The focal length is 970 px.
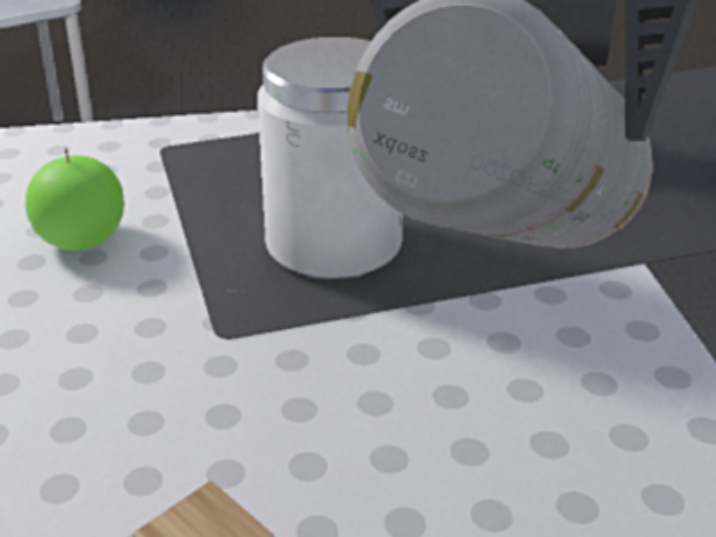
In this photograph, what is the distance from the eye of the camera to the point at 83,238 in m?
0.592

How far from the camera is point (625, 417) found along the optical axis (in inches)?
19.60

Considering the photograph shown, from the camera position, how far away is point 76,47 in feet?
7.231

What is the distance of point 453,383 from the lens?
51.6 cm

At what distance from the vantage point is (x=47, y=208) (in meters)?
0.580

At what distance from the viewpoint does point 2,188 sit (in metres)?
0.681

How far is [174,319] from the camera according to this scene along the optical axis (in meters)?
0.558

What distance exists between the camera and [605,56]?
0.645 metres
